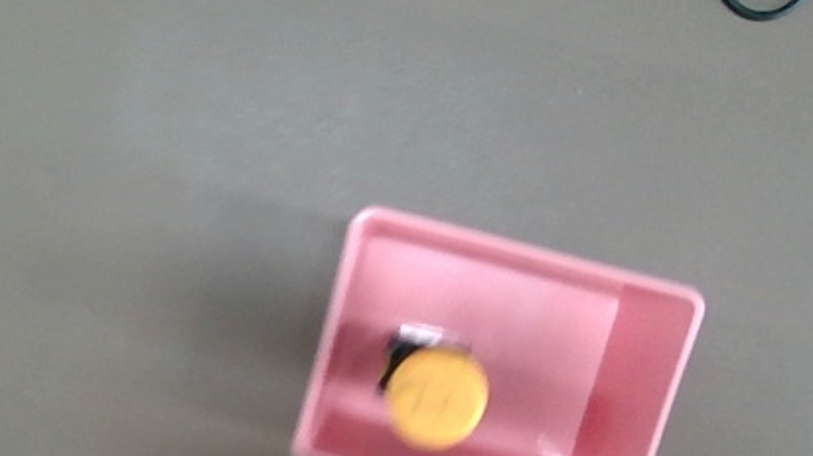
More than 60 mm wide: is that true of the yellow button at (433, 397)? no
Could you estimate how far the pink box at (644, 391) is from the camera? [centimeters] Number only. 33.4
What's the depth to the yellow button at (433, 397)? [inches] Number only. 12.0
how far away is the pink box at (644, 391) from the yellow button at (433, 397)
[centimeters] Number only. 10.2
